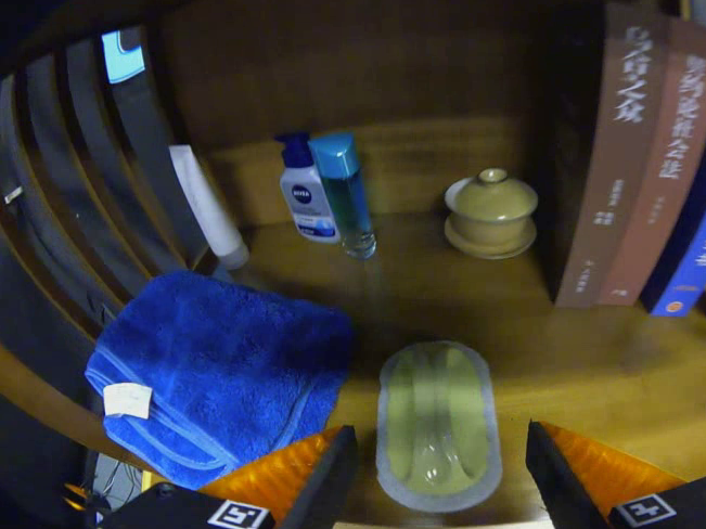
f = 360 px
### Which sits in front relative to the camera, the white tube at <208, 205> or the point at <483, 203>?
the point at <483, 203>

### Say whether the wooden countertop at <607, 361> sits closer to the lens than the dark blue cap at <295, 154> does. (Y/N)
Y

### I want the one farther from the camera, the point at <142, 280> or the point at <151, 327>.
the point at <142, 280>

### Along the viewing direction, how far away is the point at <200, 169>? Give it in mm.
roughly 302 mm

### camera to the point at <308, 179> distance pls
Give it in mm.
roughly 320 mm

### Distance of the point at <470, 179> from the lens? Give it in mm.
roughly 325 mm

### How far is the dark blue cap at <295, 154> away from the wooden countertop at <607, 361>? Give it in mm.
roughly 327 mm

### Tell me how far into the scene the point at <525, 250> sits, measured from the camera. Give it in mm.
roughly 305 mm

